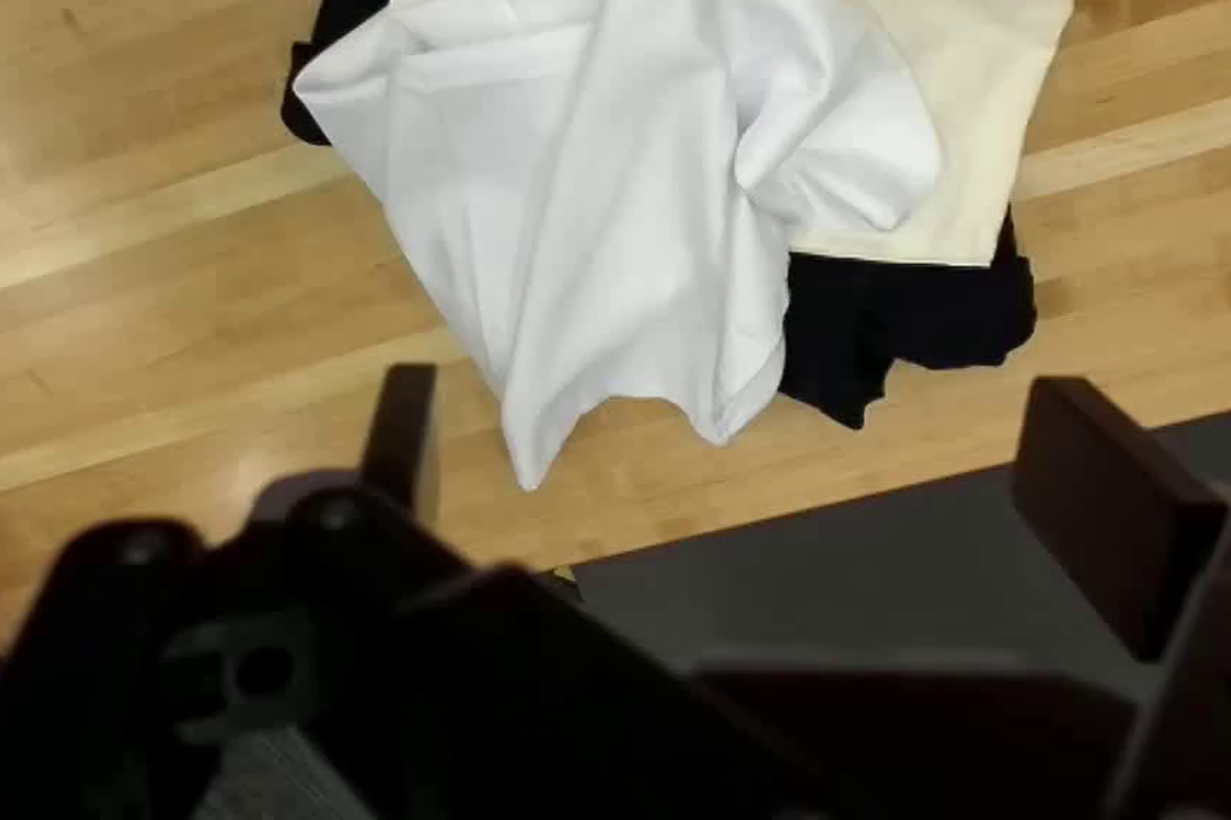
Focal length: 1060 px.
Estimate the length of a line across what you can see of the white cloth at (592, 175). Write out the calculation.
Physical span: about 25.3 cm
Edges: (418, 275), (864, 20)
Span in pixels = sqrt((864 - 418)^2 + (275 - 20)^2) = 514 px
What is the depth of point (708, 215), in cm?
48.2
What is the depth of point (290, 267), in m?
0.597
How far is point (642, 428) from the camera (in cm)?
64.6
